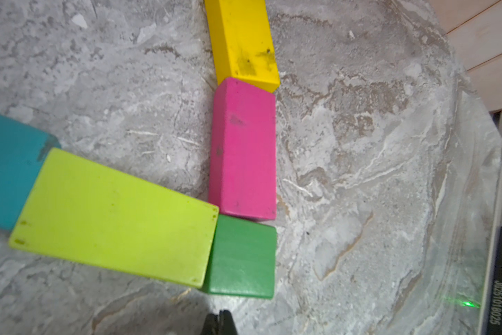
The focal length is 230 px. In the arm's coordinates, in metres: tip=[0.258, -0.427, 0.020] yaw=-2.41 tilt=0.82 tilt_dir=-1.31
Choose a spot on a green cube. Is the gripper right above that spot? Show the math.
Green cube: pixel (241, 257)
Going straight down, the gripper lands at: (214, 318)
Gap right in the picture ≈ 0.005 m
Gap up in the picture ≈ 0.024 m
Picture right, in the arm's axes = (cos(yaw), sin(yaw)) = (cos(-2.41), sin(-2.41)) = (-0.744, -0.668)
Picture up, in the arm's axes = (-sin(yaw), cos(yaw)) = (0.668, -0.744)
Move = gap right · picture right + gap up · picture up = 0.005 · (-0.744, -0.668) + 0.024 · (0.668, -0.744) = (0.012, -0.021) m
Target = tip + move = (0.258, -0.427) + (0.012, -0.021) = (0.270, -0.448) m
Length of the move = √(0.012² + (-0.021)²) = 0.024 m
Lined up (within 0.02 m)? 0.024 ≥ 0.02, so no
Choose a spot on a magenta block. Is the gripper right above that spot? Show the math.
Magenta block: pixel (243, 149)
Going straight down, the gripper lands at: (214, 318)
Gap right in the picture ≈ 0.006 m
Gap up in the picture ≈ 0.067 m
Picture right, in the arm's axes = (cos(yaw), sin(yaw)) = (cos(-2.41), sin(-2.41)) = (-0.744, -0.668)
Picture up, in the arm's axes = (-sin(yaw), cos(yaw)) = (0.668, -0.744)
Move = gap right · picture right + gap up · picture up = 0.006 · (-0.744, -0.668) + 0.067 · (0.668, -0.744) = (0.040, -0.054) m
Target = tip + move = (0.258, -0.427) + (0.040, -0.054) = (0.298, -0.481) m
Length of the move = √(0.040² + (-0.054)²) = 0.067 m
Lined up (within 0.02 m)? 0.067 ≥ 0.02, so no
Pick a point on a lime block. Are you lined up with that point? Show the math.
Lime block: pixel (115, 217)
Going straight down, the gripper lands at: (214, 318)
Gap right in the picture ≈ -0.043 m
Gap up in the picture ≈ 0.036 m
Picture right, in the arm's axes = (cos(yaw), sin(yaw)) = (cos(-2.41), sin(-2.41)) = (-0.744, -0.668)
Picture up, in the arm's axes = (-sin(yaw), cos(yaw)) = (0.668, -0.744)
Move = gap right · picture right + gap up · picture up = -0.043 · (-0.744, -0.668) + 0.036 · (0.668, -0.744) = (0.056, 0.002) m
Target = tip + move = (0.258, -0.427) + (0.056, 0.002) = (0.314, -0.425) m
Length of the move = √(0.056² + 0.002²) = 0.056 m
Lined up (within 0.02 m)? 0.056 ≥ 0.02, so no
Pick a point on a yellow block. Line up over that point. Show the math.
Yellow block: pixel (239, 27)
Going straight down, the gripper lands at: (214, 318)
Gap right in the picture ≈ 0.005 m
Gap up in the picture ≈ 0.126 m
Picture right, in the arm's axes = (cos(yaw), sin(yaw)) = (cos(-2.41), sin(-2.41)) = (-0.744, -0.668)
Picture up, in the arm's axes = (-sin(yaw), cos(yaw)) = (0.668, -0.744)
Move = gap right · picture right + gap up · picture up = 0.005 · (-0.744, -0.668) + 0.126 · (0.668, -0.744) = (0.080, -0.097) m
Target = tip + move = (0.258, -0.427) + (0.080, -0.097) = (0.338, -0.524) m
Length of the move = √(0.080² + (-0.097)²) = 0.126 m
Lined up already (within 0.02 m)? 0.126 ≥ 0.02, so no
